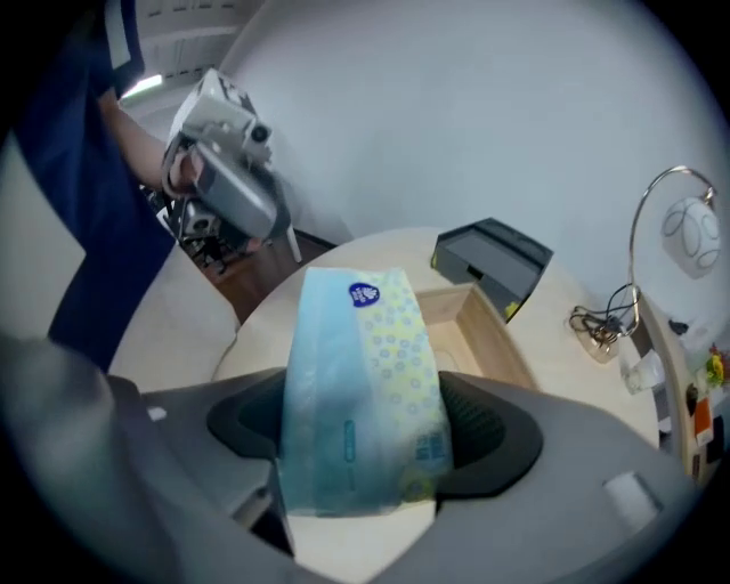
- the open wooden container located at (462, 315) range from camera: 247 mm
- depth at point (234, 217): 103 mm
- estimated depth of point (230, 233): 132 mm
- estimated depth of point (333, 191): 1274 mm
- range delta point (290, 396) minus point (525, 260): -234 mm
